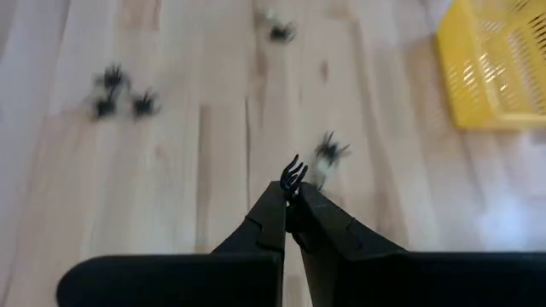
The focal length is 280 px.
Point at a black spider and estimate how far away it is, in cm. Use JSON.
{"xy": [328, 152], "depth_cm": 26.4}
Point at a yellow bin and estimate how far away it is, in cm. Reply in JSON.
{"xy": [491, 30], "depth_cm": 32.7}
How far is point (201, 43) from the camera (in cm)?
28.3
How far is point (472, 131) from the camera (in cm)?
29.3
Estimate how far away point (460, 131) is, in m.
0.291
